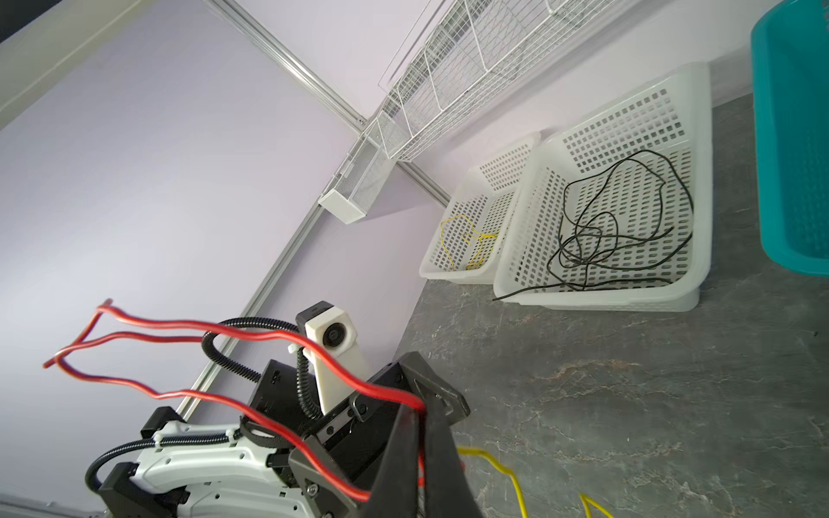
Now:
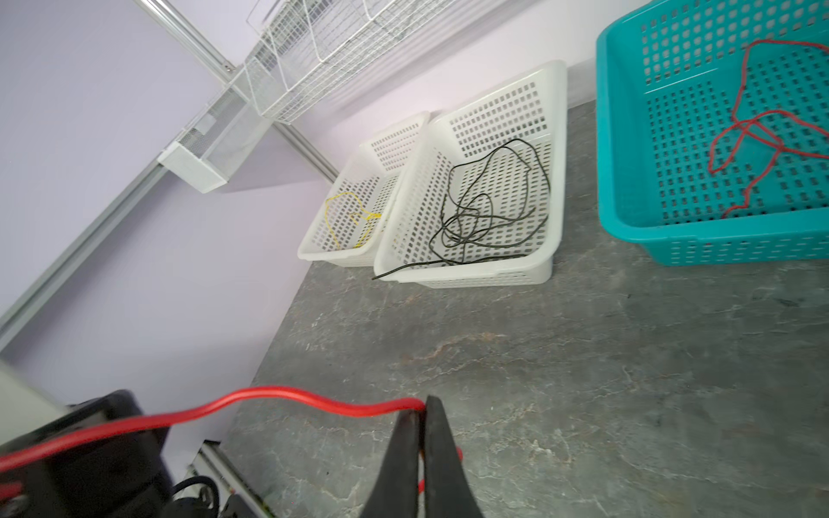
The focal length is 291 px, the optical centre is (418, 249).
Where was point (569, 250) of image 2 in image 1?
[722, 274]
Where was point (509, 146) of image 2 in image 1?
[635, 158]
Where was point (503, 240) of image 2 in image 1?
[632, 261]
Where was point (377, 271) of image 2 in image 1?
[497, 293]
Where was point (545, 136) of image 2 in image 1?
[682, 143]
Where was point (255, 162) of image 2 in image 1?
[381, 194]
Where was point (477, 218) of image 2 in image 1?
[599, 237]
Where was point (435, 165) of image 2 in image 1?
[549, 184]
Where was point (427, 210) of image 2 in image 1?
[542, 231]
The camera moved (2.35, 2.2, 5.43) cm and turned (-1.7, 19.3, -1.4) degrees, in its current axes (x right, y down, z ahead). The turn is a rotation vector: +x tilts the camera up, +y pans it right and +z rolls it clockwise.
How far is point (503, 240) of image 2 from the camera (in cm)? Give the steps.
Same point in image 1: (632, 261)
Lens distortion: small
Corrected for the turn = (632, 261) rotated by (1.7, -19.3, 1.4) degrees = (507, 254)
Shift in y = 254 - 240 = 14 px
Pixels from centre = 254 - 249 = 5 px
Depth = (focal length * move down - pixels from centre * move ahead) / shift = (291 * 2.2 - 5 * 5.43) / 14 = (640.2 - 27.15) / 14 = 613.05 / 14 = 43.8 cm
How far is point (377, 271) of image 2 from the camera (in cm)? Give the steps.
Same point in image 1: (497, 293)
Lens distortion: small
Corrected for the turn = (497, 293) rotated by (1.7, -19.3, 1.4) degrees = (396, 284)
Shift in x = 396 - 377 = 19 px
Pixels from centre = 396 - 418 = -22 px
Depth = (focal length * move right - pixels from centre * move ahead) / shift = (291 * 2.35 - (-22) * 5.43) / 19 = (683.85 - (-119.46)) / 19 = 803.31 / 19 = 42.3 cm
